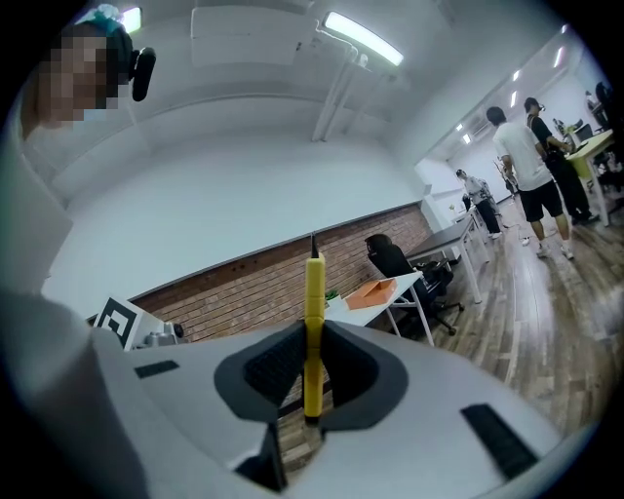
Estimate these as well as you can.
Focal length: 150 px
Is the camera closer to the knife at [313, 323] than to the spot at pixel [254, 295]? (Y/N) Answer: Y
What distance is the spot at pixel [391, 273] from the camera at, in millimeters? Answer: 1383 millimeters
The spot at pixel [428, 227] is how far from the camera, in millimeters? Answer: 2518 millimeters
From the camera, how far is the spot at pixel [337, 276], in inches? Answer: 59.1 inches
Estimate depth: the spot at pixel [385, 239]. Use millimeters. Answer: 1260 millimeters
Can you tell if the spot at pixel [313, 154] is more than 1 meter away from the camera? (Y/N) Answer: Y
